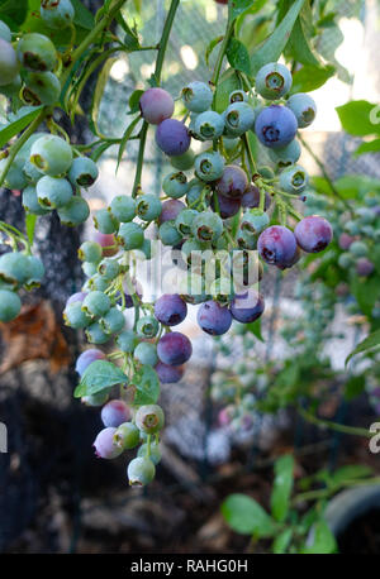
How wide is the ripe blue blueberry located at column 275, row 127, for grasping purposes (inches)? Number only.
0.5
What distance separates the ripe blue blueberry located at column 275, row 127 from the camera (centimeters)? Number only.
21.0
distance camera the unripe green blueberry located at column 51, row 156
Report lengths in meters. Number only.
0.187
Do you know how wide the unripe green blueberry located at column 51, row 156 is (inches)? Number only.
0.5
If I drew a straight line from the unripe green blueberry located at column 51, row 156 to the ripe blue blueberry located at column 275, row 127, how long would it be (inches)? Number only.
2.8
